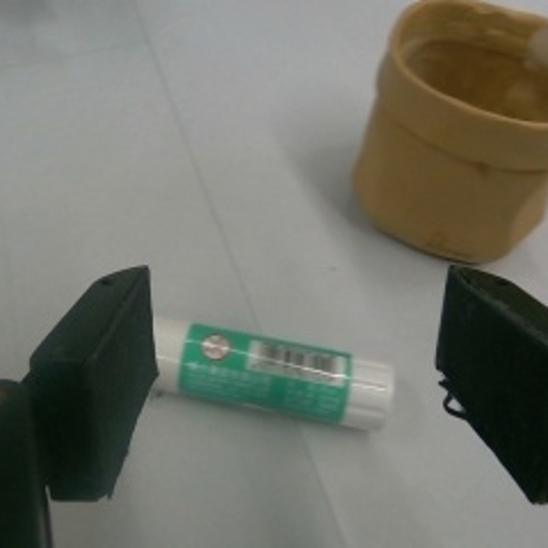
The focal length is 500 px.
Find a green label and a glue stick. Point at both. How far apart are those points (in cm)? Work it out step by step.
Green label: pixel (261, 371), depth: about 16.4 cm
Glue stick: pixel (227, 366), depth: about 16.5 cm
Gap across the image: about 1.1 cm
Depth gap = 16.5 - 16.4 = 0.1 cm
Distance = sqrt(gap across the image^2 + depth gap^2) = sqrt(1.1^2 + 0.1^2) = 1.1 cm
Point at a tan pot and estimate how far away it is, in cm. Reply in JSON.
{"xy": [476, 131], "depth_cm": 16.0}
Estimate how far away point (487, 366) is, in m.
0.083
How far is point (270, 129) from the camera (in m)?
0.259
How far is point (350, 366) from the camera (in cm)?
16.5
